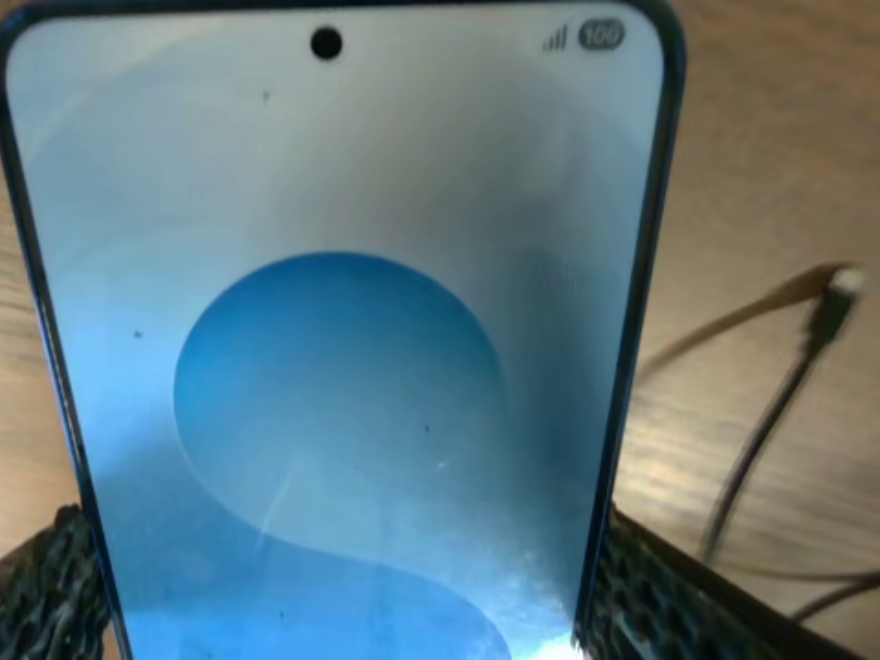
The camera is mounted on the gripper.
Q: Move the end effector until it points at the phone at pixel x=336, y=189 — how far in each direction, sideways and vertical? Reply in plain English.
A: Shift 0 cm left and 6 cm up.
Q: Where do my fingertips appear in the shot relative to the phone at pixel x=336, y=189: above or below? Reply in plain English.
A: The fingertips appear below the phone at pixel x=336, y=189 in the shot.
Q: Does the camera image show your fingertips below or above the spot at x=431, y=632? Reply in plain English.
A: The fingertips appear above the spot at x=431, y=632 in the camera image.
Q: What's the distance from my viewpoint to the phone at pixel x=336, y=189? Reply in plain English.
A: 7 cm or so.
